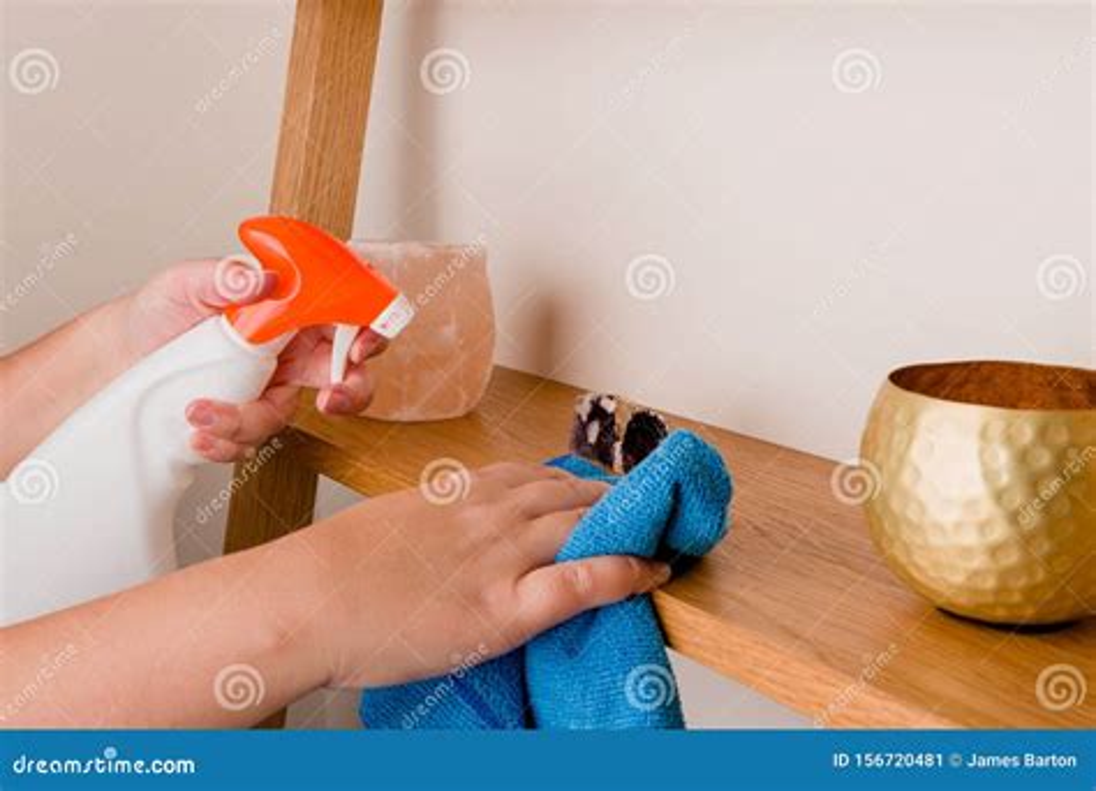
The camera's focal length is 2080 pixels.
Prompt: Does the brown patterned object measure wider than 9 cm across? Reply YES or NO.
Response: NO

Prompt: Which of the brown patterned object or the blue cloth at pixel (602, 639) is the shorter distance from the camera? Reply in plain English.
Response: The blue cloth sits closer.

